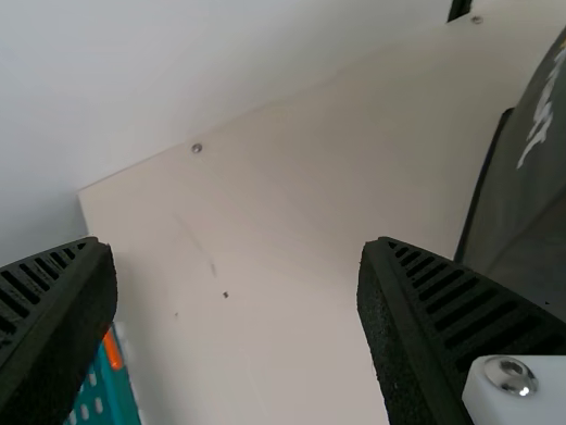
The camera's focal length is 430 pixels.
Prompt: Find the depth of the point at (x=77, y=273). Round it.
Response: 4 in.

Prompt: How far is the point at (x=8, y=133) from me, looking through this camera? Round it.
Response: 18 in.

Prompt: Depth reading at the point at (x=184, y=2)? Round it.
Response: 17 in.

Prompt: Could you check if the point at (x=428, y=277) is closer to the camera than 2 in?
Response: No.

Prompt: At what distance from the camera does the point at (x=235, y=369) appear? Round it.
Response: 17 in.

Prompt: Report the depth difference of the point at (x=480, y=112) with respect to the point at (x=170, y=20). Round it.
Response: 4 in.

